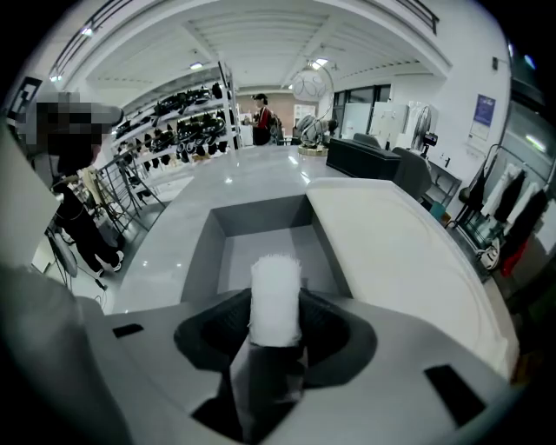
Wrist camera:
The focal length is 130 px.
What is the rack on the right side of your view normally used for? It is used for hanging up clothes.
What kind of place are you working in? A large indoor workshop or lab
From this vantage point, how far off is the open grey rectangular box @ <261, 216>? roughly 0.169 meters
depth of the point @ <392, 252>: roughly 0.083 meters
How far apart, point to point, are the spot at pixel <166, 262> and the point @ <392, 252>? roughly 0.264 meters
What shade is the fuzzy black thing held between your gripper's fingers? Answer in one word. White
